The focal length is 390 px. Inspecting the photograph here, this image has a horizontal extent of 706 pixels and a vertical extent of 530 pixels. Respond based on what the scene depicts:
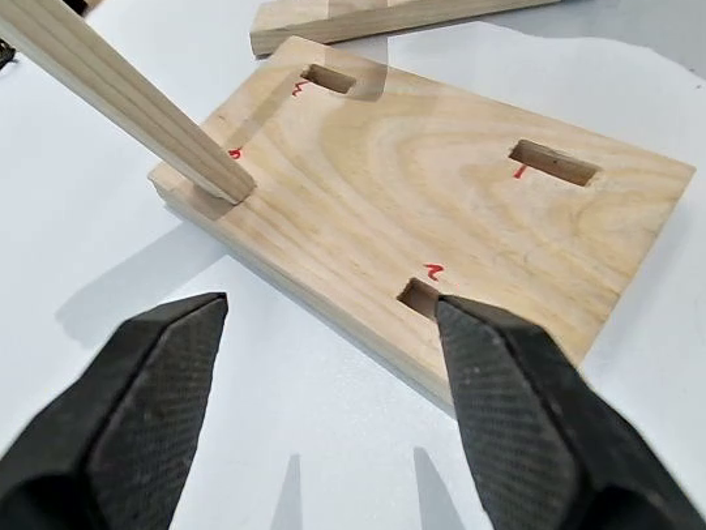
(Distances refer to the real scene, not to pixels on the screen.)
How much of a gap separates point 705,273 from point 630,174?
5.2 centimetres

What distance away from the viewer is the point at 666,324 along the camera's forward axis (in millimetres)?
168

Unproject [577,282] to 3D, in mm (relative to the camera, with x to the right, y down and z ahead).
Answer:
(87, 7, 158)

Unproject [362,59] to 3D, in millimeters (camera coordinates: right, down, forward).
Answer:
(5, -123, 249)

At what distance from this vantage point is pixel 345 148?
21.9 cm

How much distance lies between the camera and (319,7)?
11.75 inches

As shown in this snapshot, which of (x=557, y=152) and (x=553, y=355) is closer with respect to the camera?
(x=553, y=355)

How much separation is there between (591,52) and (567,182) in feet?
0.370

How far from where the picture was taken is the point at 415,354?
6.26 inches

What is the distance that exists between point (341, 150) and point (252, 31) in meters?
0.149

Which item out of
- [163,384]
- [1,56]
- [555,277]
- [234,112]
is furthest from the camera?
[1,56]

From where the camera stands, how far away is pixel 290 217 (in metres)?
0.204

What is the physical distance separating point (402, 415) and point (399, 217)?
9.2cm

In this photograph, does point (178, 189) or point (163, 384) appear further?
point (178, 189)

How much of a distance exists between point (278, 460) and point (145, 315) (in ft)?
0.413

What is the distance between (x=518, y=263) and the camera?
0.168 m

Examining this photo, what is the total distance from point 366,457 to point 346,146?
157 mm

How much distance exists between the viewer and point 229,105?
249 mm

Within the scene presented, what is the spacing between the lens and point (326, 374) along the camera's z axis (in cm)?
18.5

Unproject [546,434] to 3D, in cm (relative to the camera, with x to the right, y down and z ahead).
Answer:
(2.7, 2.4, 5.5)

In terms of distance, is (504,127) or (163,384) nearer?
(163,384)

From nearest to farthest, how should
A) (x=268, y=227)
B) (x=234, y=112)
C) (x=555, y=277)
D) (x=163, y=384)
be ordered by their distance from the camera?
(x=163, y=384) < (x=555, y=277) < (x=268, y=227) < (x=234, y=112)

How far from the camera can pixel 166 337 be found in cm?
6.7
